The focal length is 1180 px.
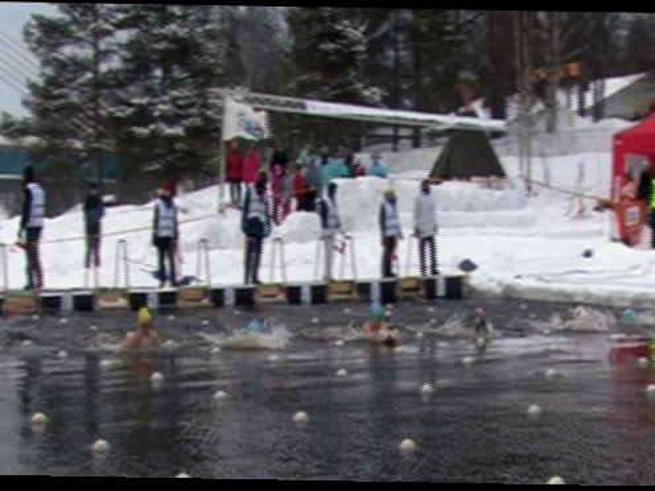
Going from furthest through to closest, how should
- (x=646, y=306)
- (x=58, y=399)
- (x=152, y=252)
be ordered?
(x=152, y=252), (x=646, y=306), (x=58, y=399)

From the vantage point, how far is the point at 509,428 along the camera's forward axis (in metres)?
7.49

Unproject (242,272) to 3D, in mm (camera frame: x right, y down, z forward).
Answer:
(-1418, 451, 19649)

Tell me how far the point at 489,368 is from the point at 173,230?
291 inches

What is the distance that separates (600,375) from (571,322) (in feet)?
12.3

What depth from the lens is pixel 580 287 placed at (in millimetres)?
16440

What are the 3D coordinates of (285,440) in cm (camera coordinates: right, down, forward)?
(-25, 118, 714)

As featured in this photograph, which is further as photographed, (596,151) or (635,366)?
(596,151)

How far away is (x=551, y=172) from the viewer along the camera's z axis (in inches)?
1197

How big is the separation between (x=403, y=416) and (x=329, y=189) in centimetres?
1283

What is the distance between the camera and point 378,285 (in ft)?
55.2

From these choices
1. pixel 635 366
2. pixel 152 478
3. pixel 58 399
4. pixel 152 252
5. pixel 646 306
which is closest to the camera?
pixel 152 478

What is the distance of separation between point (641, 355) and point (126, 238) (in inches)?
536

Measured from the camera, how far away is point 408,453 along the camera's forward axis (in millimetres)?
6768

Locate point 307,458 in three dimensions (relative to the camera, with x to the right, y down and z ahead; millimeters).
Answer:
(-115, 1200, 6644)

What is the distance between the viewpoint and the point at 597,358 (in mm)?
10794

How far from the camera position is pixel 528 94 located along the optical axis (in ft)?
106

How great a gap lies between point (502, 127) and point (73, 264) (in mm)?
13459

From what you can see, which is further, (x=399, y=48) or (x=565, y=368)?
(x=399, y=48)

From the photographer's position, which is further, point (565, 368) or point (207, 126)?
point (207, 126)

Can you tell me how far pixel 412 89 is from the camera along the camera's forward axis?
3137 cm

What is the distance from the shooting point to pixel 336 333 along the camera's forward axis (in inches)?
500

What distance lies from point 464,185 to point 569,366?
15700 mm
